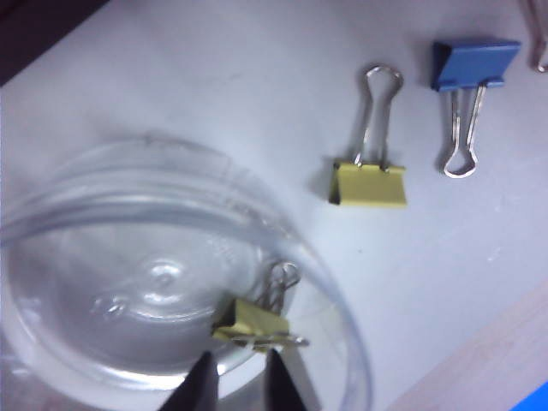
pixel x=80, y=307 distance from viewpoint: 136 millimetres.
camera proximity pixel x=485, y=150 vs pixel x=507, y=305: Pixel x=485, y=150.
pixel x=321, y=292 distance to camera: 156 millimetres.
